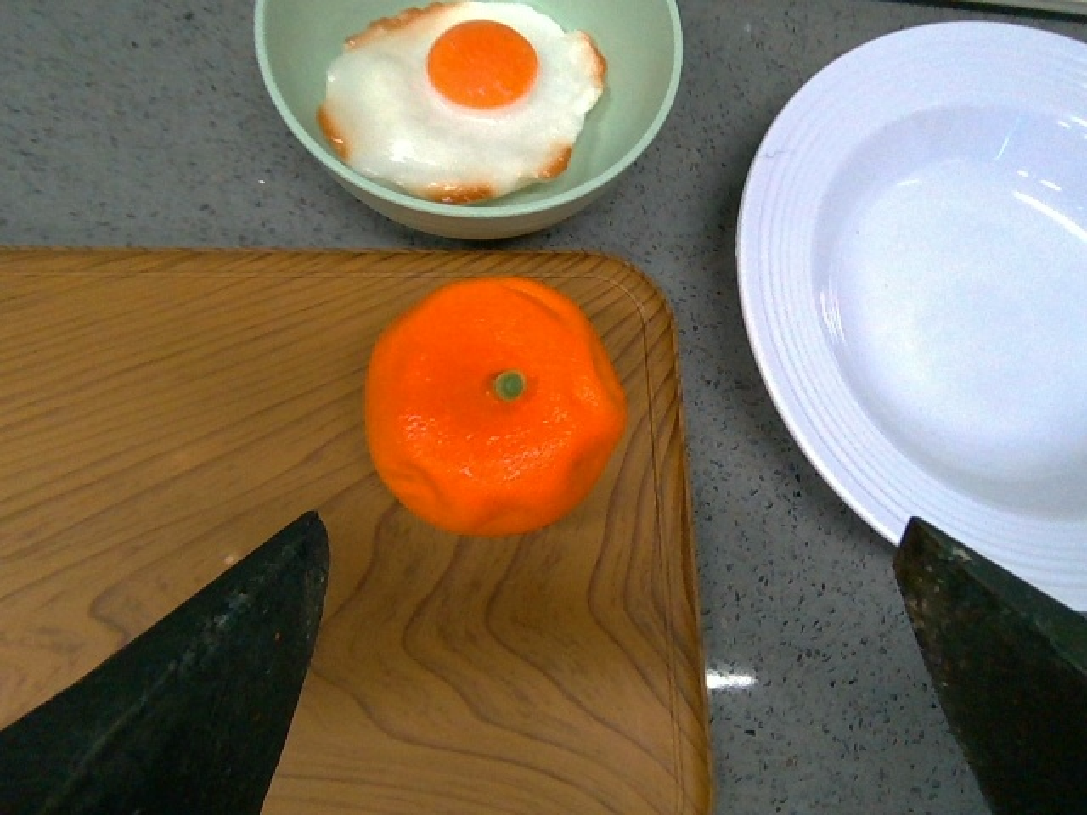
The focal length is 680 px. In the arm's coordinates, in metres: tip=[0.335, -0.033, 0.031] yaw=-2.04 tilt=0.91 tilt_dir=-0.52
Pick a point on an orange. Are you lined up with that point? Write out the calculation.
Orange: pixel (495, 404)
Spot straight below the gripper: (543, 621)
Error right in the picture ≈ -0.018 m
Error up in the picture ≈ 0.046 m
Picture right, in the arm's axes = (cos(yaw), sin(yaw)) = (cos(-2.04), sin(-2.04)) = (-0.452, -0.892)
Picture up, in the arm's axes = (-sin(yaw), cos(yaw)) = (0.892, -0.452)
Move = error right · picture right + error up · picture up = -0.018 · (-0.452, -0.892) + 0.046 · (0.892, -0.452) = (0.049, -0.005) m
Target = tip + move = (0.335, -0.033) + (0.049, -0.005) = (0.384, -0.038) m
Distance to move = √(0.049² + (-0.005)²) = 0.049 m
Lined up (within 0.02 m)? 0.049 ≥ 0.02, so no
